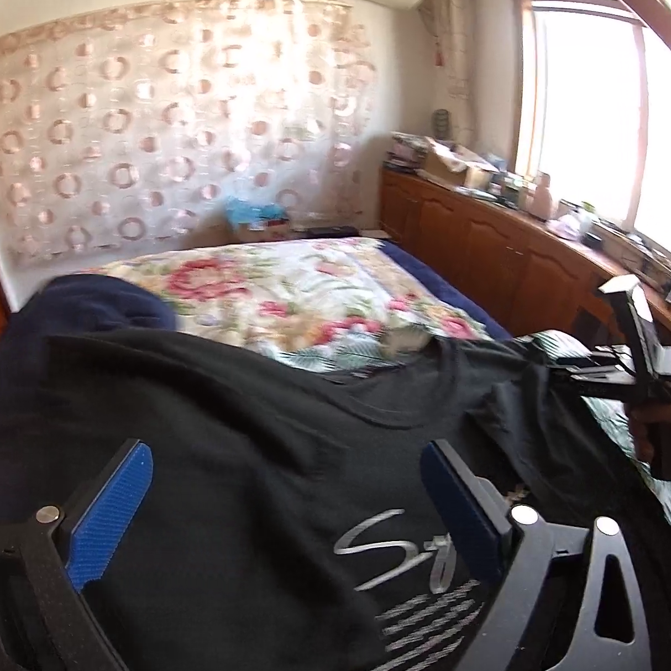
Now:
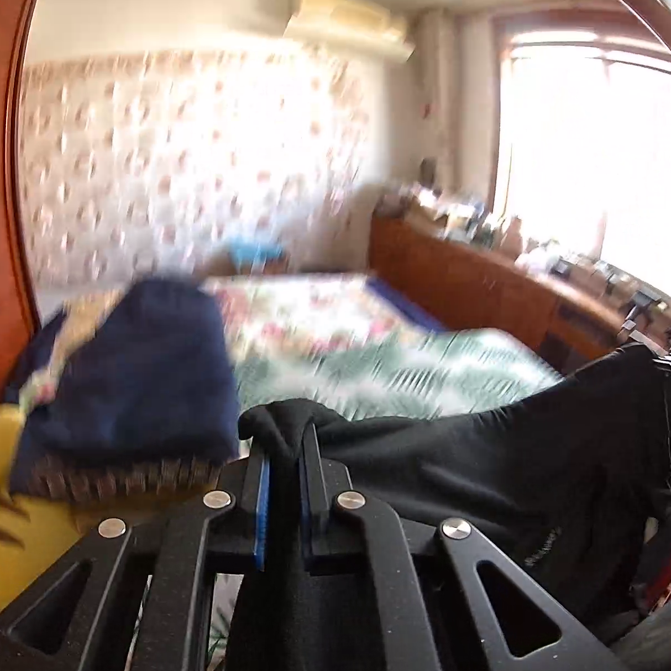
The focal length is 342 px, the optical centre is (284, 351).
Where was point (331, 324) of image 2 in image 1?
[344, 298]
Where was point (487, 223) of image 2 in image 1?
[510, 183]
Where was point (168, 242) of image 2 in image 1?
[156, 207]
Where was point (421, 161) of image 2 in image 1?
[434, 112]
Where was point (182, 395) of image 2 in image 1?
hidden
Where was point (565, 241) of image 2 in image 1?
[598, 206]
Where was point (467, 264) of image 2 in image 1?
[490, 226]
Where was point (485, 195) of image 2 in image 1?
[506, 153]
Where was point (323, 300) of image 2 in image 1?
[332, 269]
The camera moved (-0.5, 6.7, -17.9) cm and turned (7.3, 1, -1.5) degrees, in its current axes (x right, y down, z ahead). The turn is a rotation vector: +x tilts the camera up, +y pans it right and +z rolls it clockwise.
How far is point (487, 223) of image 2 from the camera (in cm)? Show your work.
Same point in image 1: (510, 183)
Lens distortion: too large to triangulate
Estimated depth ~ 157.7 cm
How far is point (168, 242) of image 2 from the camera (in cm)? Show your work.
Same point in image 1: (156, 207)
Lens distortion: too large to triangulate
Estimated depth ~ 183.0 cm
